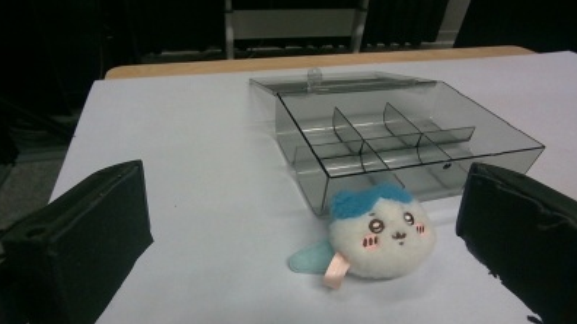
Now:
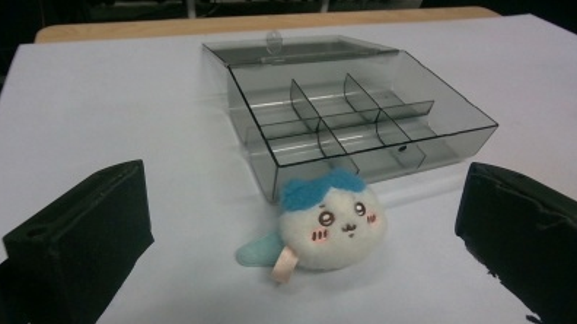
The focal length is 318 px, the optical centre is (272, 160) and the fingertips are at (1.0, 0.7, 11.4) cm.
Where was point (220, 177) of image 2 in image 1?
[269, 192]
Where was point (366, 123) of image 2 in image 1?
[407, 147]
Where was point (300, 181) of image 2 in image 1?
[350, 192]
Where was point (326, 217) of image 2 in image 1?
[376, 224]
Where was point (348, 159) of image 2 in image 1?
[393, 176]
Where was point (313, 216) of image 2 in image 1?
[364, 223]
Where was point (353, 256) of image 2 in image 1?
[404, 263]
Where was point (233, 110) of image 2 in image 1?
[280, 134]
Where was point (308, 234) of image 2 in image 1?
[359, 240]
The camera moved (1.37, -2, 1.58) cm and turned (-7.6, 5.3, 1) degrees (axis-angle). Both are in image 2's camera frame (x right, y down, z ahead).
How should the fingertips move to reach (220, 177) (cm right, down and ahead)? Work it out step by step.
In image 1: (269, 192)
Lens distortion: small
Corrected for the turn = (269, 192) rotated by (7.6, -5.3, -1) degrees = (240, 150)
Shift in y = 150 − 177 = -27 px
Pixels from centre = 150 − 160 = -10 px
Depth = (focal length × move down − pixels from centre × move ahead) ÷ shift = (318 × (-2) − (-10) × 1.58) ÷ (-27) = (-636 − (-15.8)) ÷ (-27) = -620.2 ÷ (-27) = 23.0 cm
Right of the camera = (x − centre x) × depth ÷ focal length = (220 − 272) × 23.0 ÷ 318 = -3.8 cm
Down from the camera = (y − centre y) × depth ÷ focal length = (177 − 160) × 23.0 ÷ 318 = 1.2 cm
From the fingertips = (right, down, depth) − fingertips = (-3.8, 1.2, 23.0) − (1.0, 0.7, 11.4) = (-4.8, 0.5, 11.6) cm
Between the fingers? no
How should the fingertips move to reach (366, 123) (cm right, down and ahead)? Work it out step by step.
In image 1: (407, 147)
Lens distortion: small
Corrected for the turn = (407, 147) rotated by (7.6, -5.3, -1) degrees = (375, 103)
Shift in y = 103 − 123 = -20 px
Pixels from centre = 103 − 160 = -57 px
Depth = (focal length × move down − pixels from centre × move ahead) ÷ shift = (318 × (-2) − (-57) × 1.58) ÷ (-20) = (-636 − (-90.06)) ÷ (-20) = -545.94 ÷ (-20) = 27.3 cm
Right of the camera = (x − centre x) × depth ÷ focal length = (366 − 272) × 27.3 ÷ 318 = 8.1 cm
Down from the camera = (y − centre y) × depth ÷ focal length = (123 − 160) × 27.3 ÷ 318 = -3.2 cm
From the fingertips = (right, down, depth) − fingertips = (8.1, -3.2, 27.3) − (1.0, 0.7, 11.4) = (7.1, -3.9, 15.9) cm
Between the fingers? no
